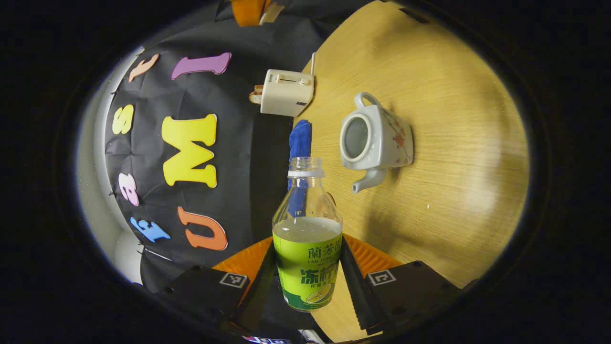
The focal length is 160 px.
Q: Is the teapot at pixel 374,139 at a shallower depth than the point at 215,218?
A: yes
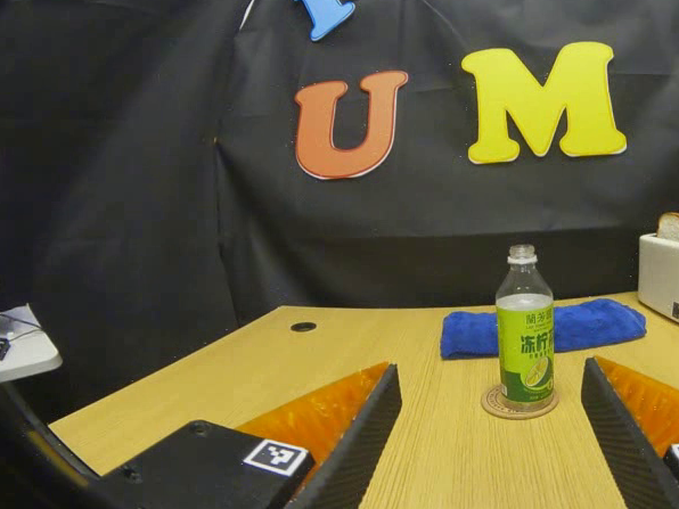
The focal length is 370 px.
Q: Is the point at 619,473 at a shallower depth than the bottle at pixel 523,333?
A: yes
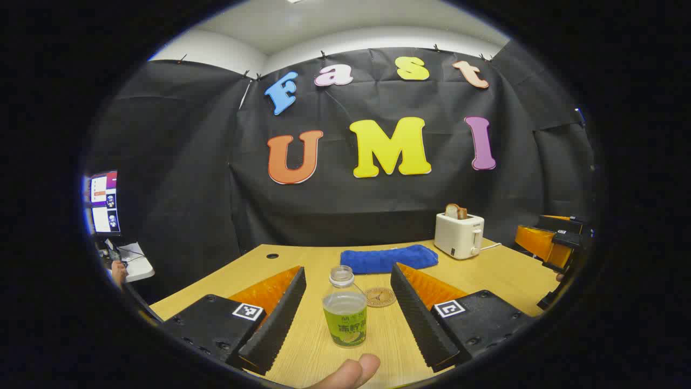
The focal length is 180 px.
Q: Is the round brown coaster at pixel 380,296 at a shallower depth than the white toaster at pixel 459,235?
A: yes
